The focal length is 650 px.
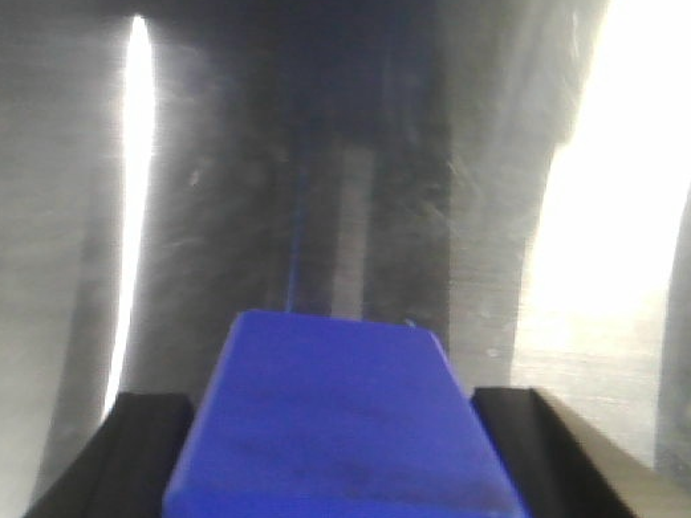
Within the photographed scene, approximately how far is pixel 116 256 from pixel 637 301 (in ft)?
0.705

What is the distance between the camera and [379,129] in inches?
10.91

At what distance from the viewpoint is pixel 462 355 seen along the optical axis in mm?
272

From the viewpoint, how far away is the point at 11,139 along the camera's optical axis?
26.8 centimetres

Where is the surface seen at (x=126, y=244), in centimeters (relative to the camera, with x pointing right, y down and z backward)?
(-9.0, -0.6, -26.8)

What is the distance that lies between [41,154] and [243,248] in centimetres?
9.1

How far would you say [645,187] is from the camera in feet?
0.916

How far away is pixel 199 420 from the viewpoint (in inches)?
3.41

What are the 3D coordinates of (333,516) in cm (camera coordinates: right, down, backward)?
(-0.1, 2.7, -7.0)

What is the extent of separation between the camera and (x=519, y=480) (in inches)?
3.53

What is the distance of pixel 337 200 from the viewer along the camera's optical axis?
274mm

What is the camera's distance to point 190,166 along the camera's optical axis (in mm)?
272

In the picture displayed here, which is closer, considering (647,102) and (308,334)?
(308,334)

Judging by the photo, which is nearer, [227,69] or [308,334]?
[308,334]

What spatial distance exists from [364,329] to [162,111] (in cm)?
18.7

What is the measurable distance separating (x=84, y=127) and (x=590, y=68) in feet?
0.703

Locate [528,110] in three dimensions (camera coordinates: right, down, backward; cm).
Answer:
(7.7, -6.3, -28.1)

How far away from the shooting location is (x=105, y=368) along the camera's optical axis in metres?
0.264

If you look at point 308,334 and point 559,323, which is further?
point 559,323

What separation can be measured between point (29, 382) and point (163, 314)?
0.058m

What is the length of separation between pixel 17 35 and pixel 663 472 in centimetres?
31.7
